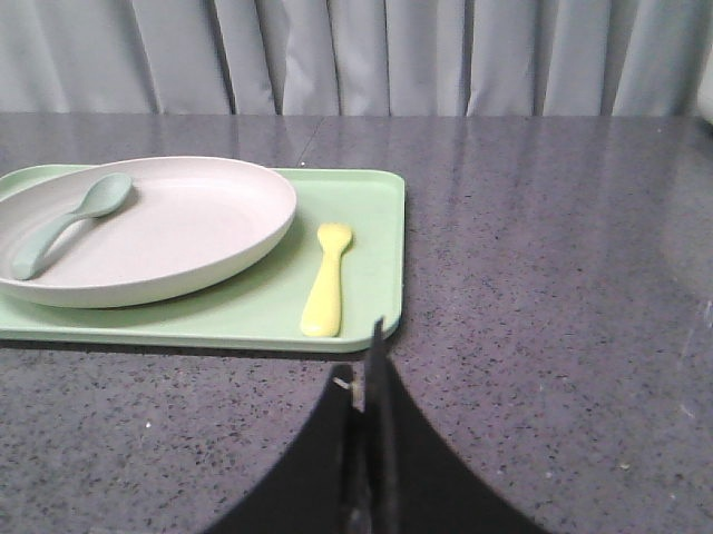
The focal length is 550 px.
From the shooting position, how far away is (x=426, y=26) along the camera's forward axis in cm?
69.3

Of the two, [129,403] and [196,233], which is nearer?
[129,403]

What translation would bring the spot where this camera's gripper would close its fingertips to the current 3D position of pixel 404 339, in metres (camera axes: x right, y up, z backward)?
(0.027, -0.017, -0.196)

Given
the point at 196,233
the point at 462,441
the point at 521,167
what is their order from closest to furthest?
the point at 462,441
the point at 196,233
the point at 521,167

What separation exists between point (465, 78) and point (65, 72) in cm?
55.7

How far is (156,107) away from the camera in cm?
79.9

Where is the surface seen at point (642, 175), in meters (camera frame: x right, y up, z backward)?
(0.277, 0.076, -0.530)

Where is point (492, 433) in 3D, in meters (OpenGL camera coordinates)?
(0.063, -0.081, -0.249)

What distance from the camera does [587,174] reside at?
536mm

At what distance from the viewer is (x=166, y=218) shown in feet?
1.508

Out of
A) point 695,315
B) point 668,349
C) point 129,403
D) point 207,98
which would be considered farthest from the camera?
point 207,98

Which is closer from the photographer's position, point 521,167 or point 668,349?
point 668,349

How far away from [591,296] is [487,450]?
15.1 centimetres

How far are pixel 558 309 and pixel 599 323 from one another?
0.079 ft

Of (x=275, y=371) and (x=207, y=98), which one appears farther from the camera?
(x=207, y=98)

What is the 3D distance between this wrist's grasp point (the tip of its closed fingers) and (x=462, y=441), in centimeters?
14.7

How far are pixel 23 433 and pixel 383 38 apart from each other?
612 mm

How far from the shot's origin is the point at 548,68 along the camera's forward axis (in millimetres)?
702

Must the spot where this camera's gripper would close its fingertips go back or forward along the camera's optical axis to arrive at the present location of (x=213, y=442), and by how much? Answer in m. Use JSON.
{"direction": "forward", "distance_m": 0.132}

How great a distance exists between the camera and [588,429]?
25.0 centimetres

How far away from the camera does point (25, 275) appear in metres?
0.366

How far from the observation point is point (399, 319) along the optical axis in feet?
1.051

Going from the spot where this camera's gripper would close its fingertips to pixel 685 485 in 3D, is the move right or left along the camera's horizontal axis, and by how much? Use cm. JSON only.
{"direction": "right", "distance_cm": 13.1}

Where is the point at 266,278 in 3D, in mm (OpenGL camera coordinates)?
(-59, -17, -374)

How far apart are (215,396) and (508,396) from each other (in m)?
0.145

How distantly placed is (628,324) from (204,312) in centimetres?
25.2

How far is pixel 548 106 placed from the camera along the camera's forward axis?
720 millimetres
